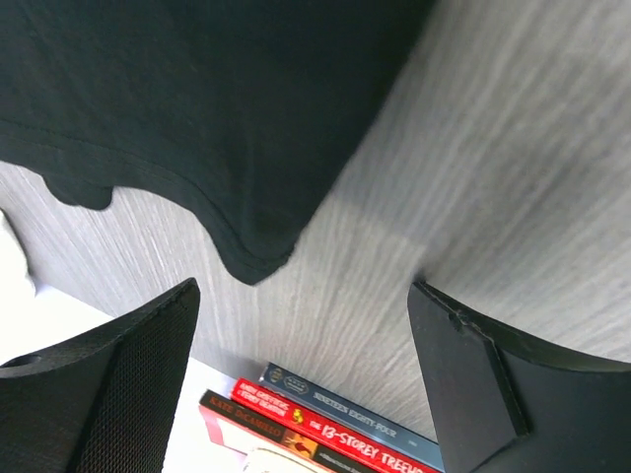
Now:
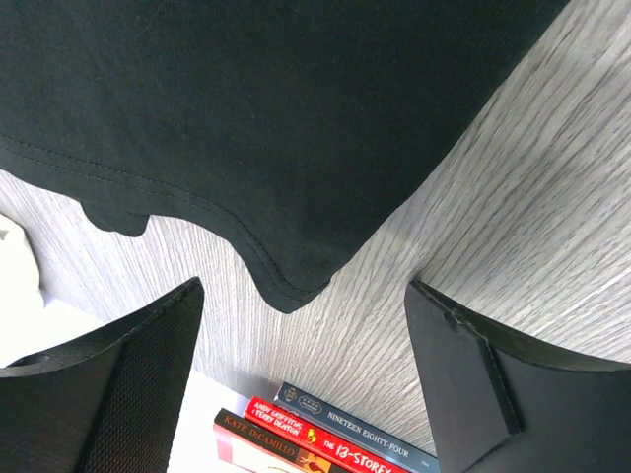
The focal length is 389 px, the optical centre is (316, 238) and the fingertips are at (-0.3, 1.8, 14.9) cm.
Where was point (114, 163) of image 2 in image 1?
[66, 129]
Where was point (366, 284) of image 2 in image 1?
[333, 254]
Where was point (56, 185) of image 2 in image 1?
[11, 156]
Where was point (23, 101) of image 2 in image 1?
out of view
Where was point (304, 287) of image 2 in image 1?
[264, 255]
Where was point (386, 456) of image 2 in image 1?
[373, 436]
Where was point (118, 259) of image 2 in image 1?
[96, 239]
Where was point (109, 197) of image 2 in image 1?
[67, 167]
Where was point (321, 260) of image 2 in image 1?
[277, 225]
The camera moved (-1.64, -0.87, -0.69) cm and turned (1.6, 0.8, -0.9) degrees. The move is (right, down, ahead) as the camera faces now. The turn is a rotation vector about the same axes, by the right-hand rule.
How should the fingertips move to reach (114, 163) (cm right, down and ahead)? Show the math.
Match in image 1: (66, 129)
Lens distortion: small
Corrected for the turn = (66, 129) rotated by (-1.6, -0.8, 0.9) degrees = (62, 136)
Shift in x = 62 - 114 = -52 px
Pixels from centre = 62 - 316 = -254 px
Depth = (focal length × move right - pixels from centre × move ahead) / shift = (389 × (-1.64) - (-254) × (-0.69)) / (-52) = (-637.96 - 175.26) / (-52) = -813.22 / (-52) = 15.6 cm
Right of the camera = (x - centre x) × depth / focal length = (114 - 316) × 15.6 / 389 = -8.1 cm
Down from the camera = (y - centre y) × depth / focal length = (163 - 238) × 15.6 / 389 = -3.0 cm
Offset = (right, down, depth) - fingertips = (-8.1, -3.0, 15.6) - (-0.3, 1.8, 14.9) = (-7.8, -4.8, 0.7) cm
Between the fingers? no
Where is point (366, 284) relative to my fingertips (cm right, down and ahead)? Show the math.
Match in image 1: (333, 254)
Lens distortion: small
Corrected for the turn = (333, 254) rotated by (-1.6, -0.8, 0.9) degrees = (327, 265)
Shift in x = 327 - 366 = -39 px
Pixels from centre = 327 - 316 = 11 px
Depth = (focal length × move right - pixels from centre × move ahead) / shift = (389 × (-1.64) - 11 × (-0.69)) / (-39) = (-637.96 - (-7.59)) / (-39) = -630.37 / (-39) = 16.2 cm
Right of the camera = (x - centre x) × depth / focal length = (366 - 316) × 16.2 / 389 = 2.1 cm
Down from the camera = (y - centre y) × depth / focal length = (284 - 238) × 16.2 / 389 = 1.9 cm
Offset = (right, down, depth) - fingertips = (2.1, 1.9, 16.2) - (-0.3, 1.8, 14.9) = (2.4, 0.1, 1.3) cm
Between the fingers? maybe
